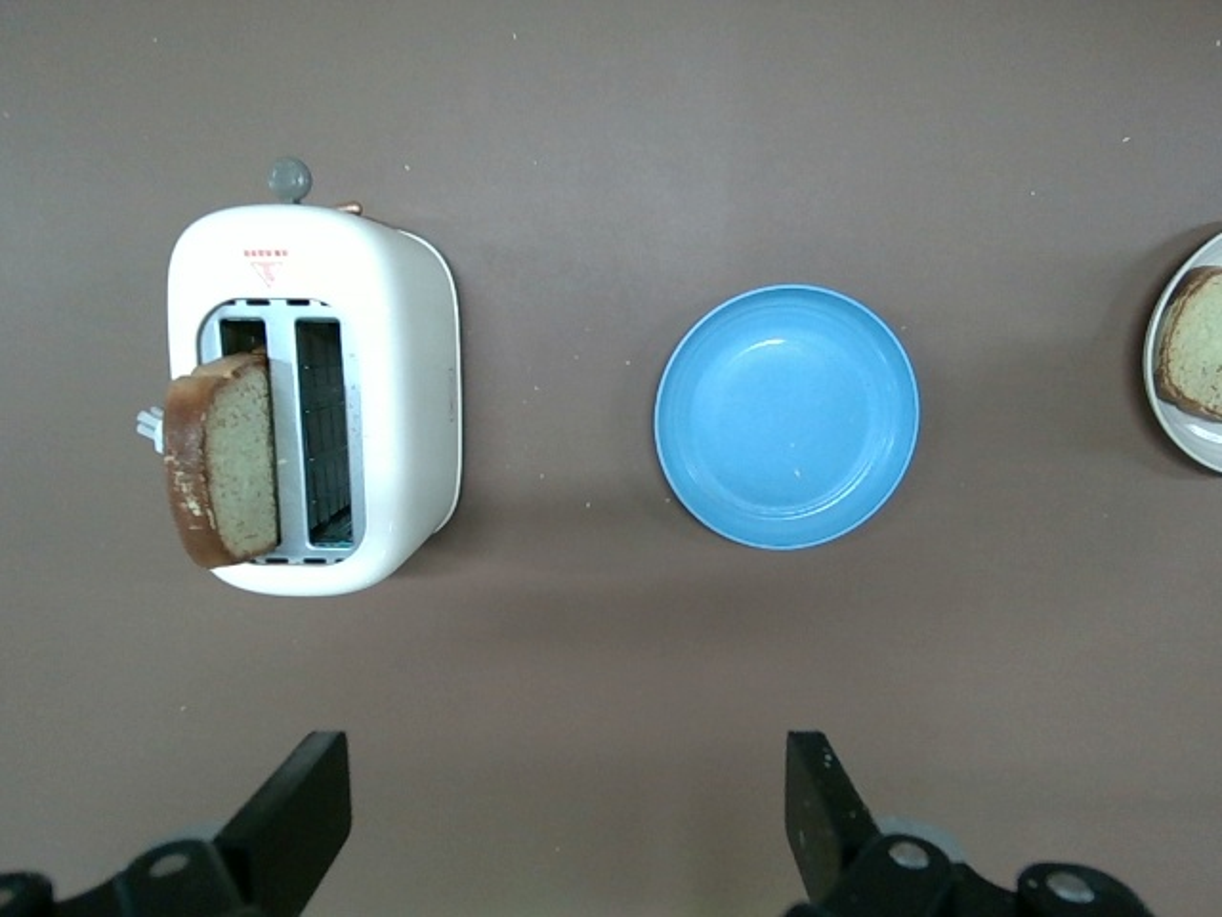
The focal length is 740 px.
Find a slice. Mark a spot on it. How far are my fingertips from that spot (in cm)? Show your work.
Where the fingertips would meet: pixel (571, 746), depth ≈ 16.4 cm
Slice: pixel (218, 409), depth ≈ 36.1 cm
Forward = object depth − fingertip depth = 36.1 − 16.4 = 19.7 cm
Right of the fingertips ≈ -18.5 cm
Down from the fingertips ≈ -9.0 cm
Distance = √(forward² + right² + down²) = √(19.7² + (-18.5)² + (-9.0)²) = 28.5 cm
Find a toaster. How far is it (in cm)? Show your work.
Location: (346, 297)
Edges: (309, 205), (322, 594)
Apparent span = √((322 − 309)² + (594 − 205)²) = 389 px
True span ≈ 21.7 cm
Distance = focal length × true span ÷ apparent span = 740 × 21.7 ÷ 389 = 41.3 cm
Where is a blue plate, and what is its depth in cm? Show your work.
Location: (787, 415)
Edges: (786, 285), (786, 549)
Apparent span = 549 − 285 = 264 px
True span ≈ 19.9 cm
Distance = focal length × true span ÷ apparent span = 740 × 19.9 ÷ 264 = 55.8 cm
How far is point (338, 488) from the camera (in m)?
0.466
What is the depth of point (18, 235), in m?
0.546
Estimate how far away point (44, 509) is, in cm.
58.3
